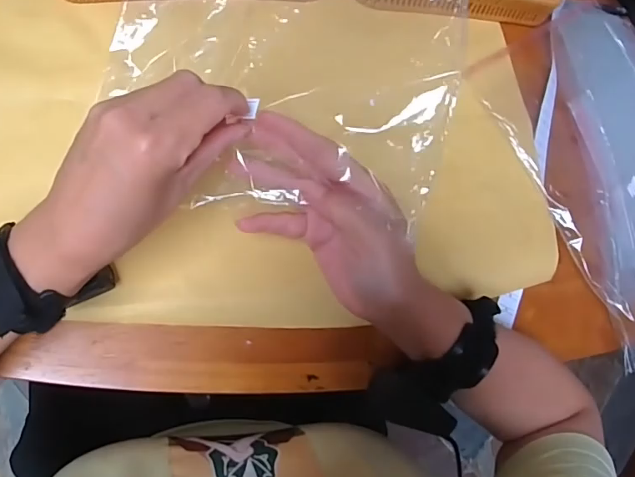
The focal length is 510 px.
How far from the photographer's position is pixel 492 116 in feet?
1.375

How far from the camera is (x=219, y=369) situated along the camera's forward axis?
0.324 m

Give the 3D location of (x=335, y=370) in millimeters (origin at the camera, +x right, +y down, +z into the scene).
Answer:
(15, 91, 347)

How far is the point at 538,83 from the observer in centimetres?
44.7

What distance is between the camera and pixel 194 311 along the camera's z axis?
327mm

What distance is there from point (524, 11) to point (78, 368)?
491 millimetres

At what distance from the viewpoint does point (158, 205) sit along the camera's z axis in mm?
230

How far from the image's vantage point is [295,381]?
338 millimetres

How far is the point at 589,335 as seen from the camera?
403mm

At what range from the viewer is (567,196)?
425mm

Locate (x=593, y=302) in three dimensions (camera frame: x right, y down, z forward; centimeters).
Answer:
(25.6, 6.4, 41.7)

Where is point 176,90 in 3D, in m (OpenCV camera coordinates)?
(-0.065, -0.070, 0.226)

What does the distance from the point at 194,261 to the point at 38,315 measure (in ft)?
0.421

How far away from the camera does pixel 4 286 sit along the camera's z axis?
21.2 centimetres
